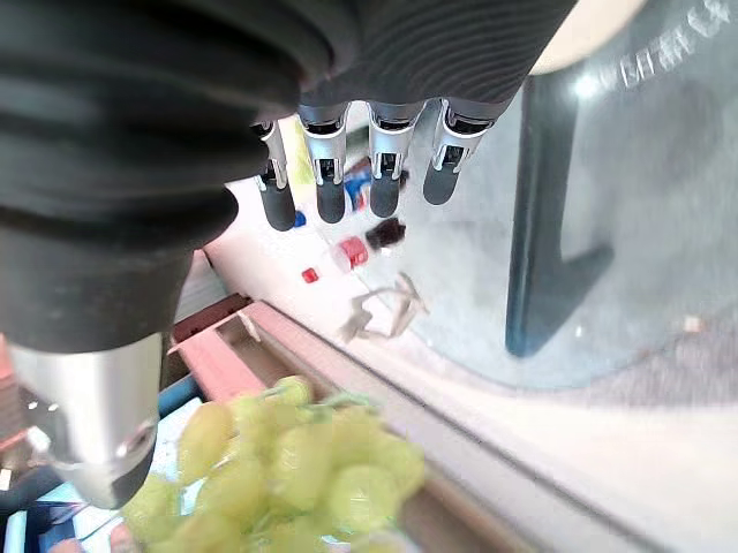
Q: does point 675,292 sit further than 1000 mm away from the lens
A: no
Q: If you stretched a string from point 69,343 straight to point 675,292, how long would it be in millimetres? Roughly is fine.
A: around 540 mm
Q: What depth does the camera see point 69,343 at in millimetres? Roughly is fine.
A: around 51 mm
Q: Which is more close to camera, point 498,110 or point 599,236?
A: point 498,110
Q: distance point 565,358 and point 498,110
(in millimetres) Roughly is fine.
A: around 576 mm
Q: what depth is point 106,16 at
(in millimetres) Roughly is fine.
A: around 37 mm
